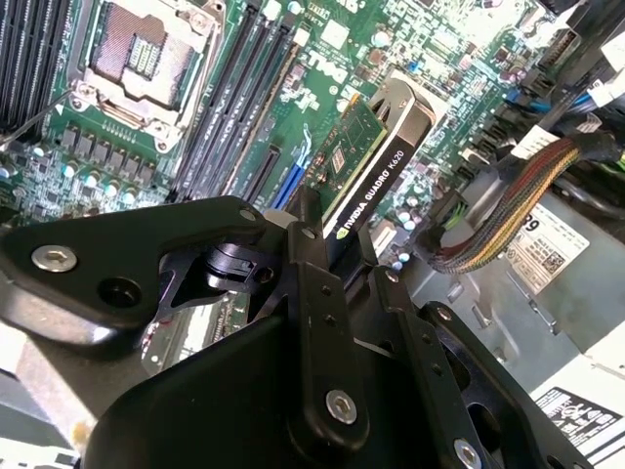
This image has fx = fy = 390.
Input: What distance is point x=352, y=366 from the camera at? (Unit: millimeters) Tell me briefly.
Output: The estimated depth of point x=352, y=366 from the camera is 74 millimeters.
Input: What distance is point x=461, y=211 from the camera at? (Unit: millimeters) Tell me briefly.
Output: The estimated depth of point x=461, y=211 from the camera is 261 millimeters.
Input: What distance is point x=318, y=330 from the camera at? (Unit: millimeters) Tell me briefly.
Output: The estimated depth of point x=318, y=330 from the camera is 79 millimeters.
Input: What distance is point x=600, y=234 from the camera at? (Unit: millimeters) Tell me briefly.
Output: The estimated depth of point x=600, y=234 from the camera is 189 millimeters.
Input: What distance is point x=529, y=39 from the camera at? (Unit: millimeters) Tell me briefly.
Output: The estimated depth of point x=529, y=39 from the camera is 237 millimeters.
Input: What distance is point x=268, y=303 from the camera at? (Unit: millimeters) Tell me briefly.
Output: The estimated depth of point x=268, y=303 from the camera is 109 millimeters.
